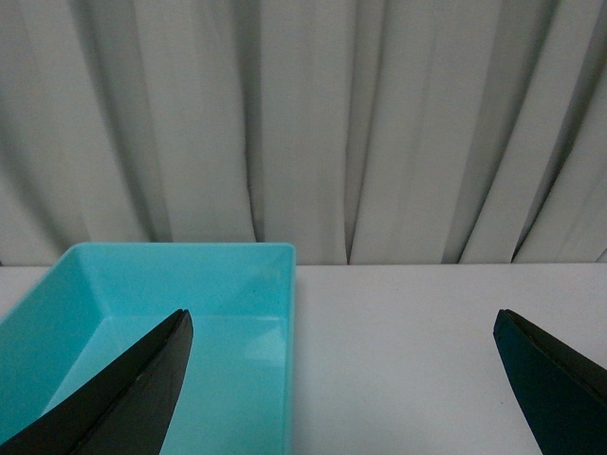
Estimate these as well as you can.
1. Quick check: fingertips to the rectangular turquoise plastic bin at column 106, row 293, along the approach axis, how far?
10.4 in
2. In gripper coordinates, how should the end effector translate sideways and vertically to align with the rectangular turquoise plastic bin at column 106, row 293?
left 9.2 in, down 8.2 in
